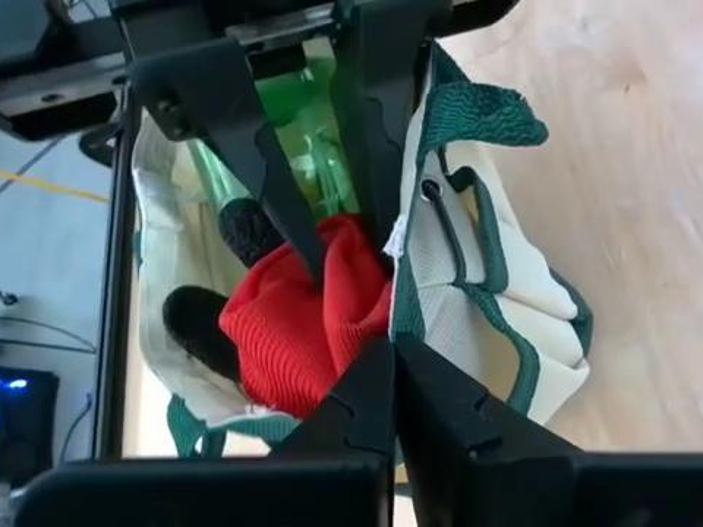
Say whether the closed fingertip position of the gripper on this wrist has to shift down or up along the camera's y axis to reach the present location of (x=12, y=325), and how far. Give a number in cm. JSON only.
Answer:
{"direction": "down", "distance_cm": 33.9}

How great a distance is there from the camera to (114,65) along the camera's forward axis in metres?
0.134

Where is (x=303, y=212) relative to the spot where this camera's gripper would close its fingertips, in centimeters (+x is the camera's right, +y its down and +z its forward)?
(-2.3, -3.6, 3.6)

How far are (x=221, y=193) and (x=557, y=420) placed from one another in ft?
0.587

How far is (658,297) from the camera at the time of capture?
20.9 cm

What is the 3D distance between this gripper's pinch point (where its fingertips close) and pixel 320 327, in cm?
3.1

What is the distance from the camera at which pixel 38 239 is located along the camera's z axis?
2.825 metres

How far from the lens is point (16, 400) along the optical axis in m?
2.085

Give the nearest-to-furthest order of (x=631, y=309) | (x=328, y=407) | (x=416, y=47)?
(x=328, y=407)
(x=416, y=47)
(x=631, y=309)

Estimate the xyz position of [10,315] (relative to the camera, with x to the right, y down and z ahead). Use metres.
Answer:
(-2.003, 0.305, 2.722)

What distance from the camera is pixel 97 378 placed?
421 mm

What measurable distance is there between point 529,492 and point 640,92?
25.7 centimetres

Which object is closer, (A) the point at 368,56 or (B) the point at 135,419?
(A) the point at 368,56

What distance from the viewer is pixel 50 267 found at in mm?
2618

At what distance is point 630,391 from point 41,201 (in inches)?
137.50

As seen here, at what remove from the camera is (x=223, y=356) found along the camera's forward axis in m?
0.156

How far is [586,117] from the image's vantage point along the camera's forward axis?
25.0cm

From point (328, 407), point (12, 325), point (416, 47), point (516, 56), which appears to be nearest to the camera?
point (328, 407)

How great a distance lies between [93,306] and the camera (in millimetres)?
2234

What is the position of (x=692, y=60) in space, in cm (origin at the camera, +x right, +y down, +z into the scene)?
(16.3, -9.7, 22.9)

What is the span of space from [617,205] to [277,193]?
173mm

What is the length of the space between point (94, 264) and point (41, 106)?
2510 millimetres

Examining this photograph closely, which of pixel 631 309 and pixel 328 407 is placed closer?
pixel 328 407

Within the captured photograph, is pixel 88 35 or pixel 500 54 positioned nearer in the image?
pixel 88 35

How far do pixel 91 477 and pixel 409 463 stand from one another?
0.065 meters

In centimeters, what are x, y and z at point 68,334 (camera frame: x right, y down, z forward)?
(-139.8, 35.0, 229.3)

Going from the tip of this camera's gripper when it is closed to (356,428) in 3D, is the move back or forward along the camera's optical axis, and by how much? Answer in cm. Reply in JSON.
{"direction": "back", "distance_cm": 4.6}
